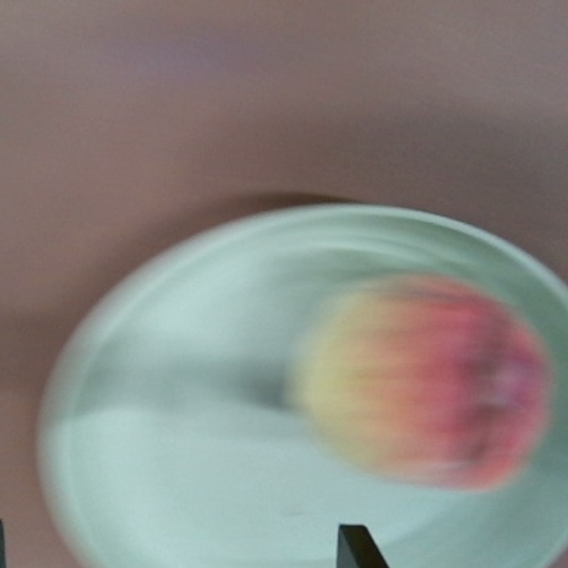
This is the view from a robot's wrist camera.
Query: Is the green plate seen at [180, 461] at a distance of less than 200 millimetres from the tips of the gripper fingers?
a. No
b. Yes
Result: b
